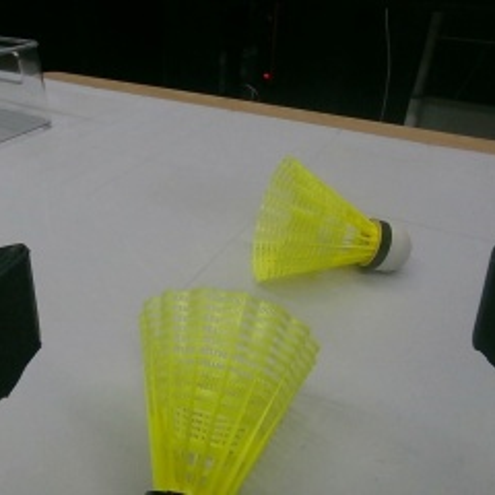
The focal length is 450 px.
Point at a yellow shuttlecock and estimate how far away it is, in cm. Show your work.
Location: (229, 349)
Opposite edges: (147, 391), (295, 391)
Size in pixels = 295 - 147 = 148 px
True size: about 4.7 cm
Distance = focal length * true size / size in pixels = 450 * 4.7 / 148 = 14.3 cm
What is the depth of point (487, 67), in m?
1.363
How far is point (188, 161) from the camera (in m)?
0.368
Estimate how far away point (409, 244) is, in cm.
23.3
